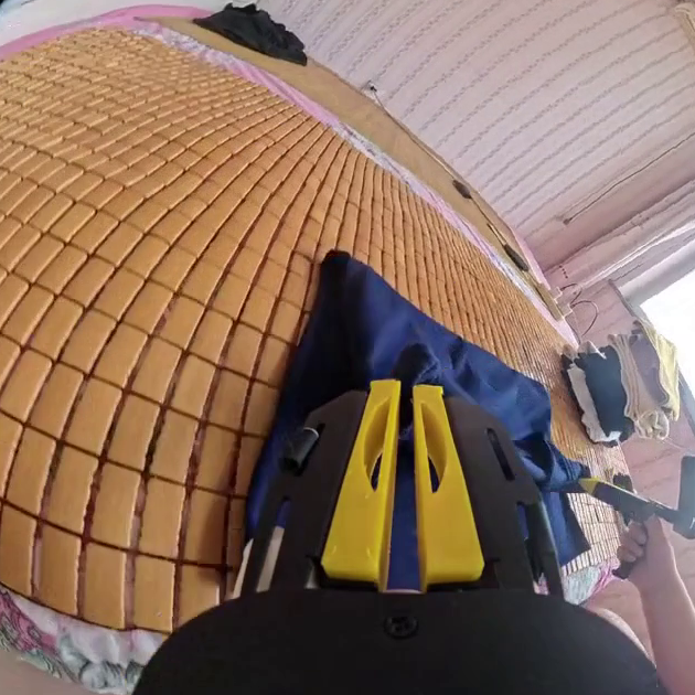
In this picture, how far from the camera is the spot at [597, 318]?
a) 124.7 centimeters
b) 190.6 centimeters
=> b) 190.6 centimeters
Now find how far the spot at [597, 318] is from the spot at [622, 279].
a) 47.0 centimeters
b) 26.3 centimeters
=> a) 47.0 centimeters
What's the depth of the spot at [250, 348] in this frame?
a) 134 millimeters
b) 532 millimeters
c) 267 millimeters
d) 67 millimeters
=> c) 267 millimeters
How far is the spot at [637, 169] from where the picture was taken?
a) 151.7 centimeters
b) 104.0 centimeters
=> a) 151.7 centimeters
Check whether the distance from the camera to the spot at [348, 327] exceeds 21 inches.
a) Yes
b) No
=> b) No
